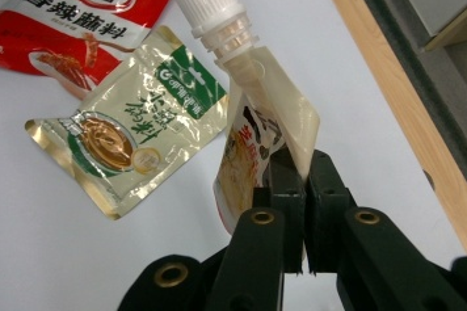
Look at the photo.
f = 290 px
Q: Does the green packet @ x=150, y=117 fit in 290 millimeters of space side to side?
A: yes
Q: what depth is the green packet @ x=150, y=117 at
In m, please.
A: around 0.309 meters
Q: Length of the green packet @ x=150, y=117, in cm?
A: around 17.4 centimeters
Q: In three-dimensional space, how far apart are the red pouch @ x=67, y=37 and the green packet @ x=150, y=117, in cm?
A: around 12.4 centimeters
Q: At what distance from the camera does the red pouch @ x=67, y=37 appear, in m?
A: around 0.306 meters
